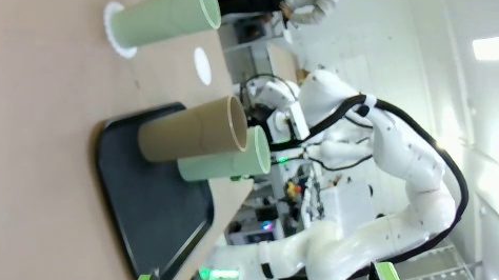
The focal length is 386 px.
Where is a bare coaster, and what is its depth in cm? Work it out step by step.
Location: (203, 66)
Opposite edges: (199, 48), (206, 85)
Size in the image = √((206 - 199)² + (85 - 48)²) = 38 px
Real size ≈ 9.9 cm
Distance = focal length · real size / size in the image = 386 · 9.9 / 38 = 100.6 cm
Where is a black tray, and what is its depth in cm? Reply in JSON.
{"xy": [145, 205], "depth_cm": 57.7}
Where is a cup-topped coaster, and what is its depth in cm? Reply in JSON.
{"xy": [110, 12], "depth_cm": 57.3}
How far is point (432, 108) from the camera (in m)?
4.627
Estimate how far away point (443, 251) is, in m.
4.395
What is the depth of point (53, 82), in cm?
42.8
